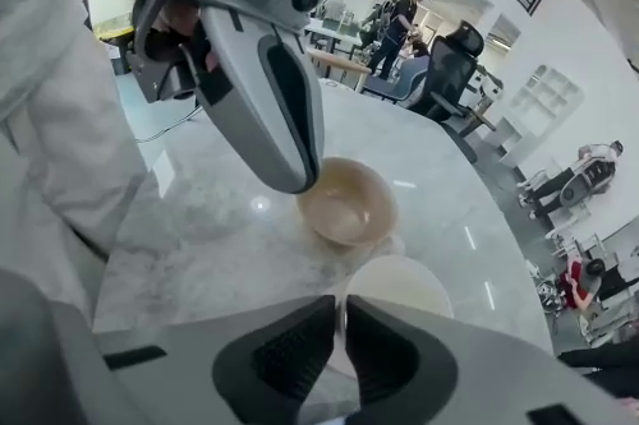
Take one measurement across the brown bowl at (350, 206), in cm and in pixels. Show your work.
Real span ≈ 10.2 cm
Edge pixels: (327, 238), (374, 172)
Apparent span = √((374 − 327)² + (238 − 172)²) = 81 px
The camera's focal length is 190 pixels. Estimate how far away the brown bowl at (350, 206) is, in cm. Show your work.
Distance from the camera = focal length × real span ÷ apparent span = 190 × 10.2 ÷ 81 = 23.9 cm
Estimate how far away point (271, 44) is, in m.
0.087
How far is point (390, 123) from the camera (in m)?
0.447
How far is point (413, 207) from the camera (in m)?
0.299
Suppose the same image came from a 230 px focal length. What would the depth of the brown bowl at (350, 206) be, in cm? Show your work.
Distance from the camera = focal length × real span ÷ apparent span = 230 × 10.2 ÷ 81 = 29.0 cm
